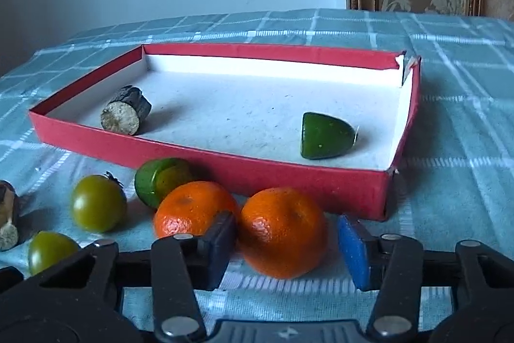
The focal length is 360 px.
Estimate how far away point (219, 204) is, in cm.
17.3
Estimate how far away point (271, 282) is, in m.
0.166
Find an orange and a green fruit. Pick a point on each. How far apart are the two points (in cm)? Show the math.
Orange: at (284, 233), depth ≈ 15.3 cm
Green fruit: at (327, 137), depth ≈ 24.1 cm
Offset in the image plane ≈ 4.9 cm
Depth offset = 24.1 - 15.3 = 8.8 cm
Total distance = sqrt(offset in the image plane^2 + depth offset^2) = sqrt(4.9^2 + 8.8^2) = 10.1 cm
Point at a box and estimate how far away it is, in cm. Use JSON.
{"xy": [227, 111], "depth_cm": 32.3}
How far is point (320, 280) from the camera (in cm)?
16.5
